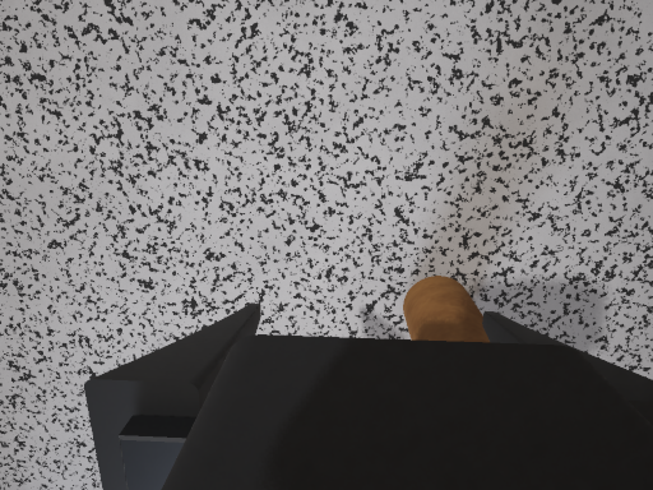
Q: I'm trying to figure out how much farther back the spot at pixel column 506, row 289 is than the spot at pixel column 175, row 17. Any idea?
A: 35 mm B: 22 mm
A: A
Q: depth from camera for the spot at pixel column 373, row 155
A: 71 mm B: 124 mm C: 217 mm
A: C
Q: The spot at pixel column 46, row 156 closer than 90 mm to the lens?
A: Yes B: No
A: B
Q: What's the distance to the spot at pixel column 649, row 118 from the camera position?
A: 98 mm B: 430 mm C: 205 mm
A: C
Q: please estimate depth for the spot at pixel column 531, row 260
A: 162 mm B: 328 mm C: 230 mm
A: C
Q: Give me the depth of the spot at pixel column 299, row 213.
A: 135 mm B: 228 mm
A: B
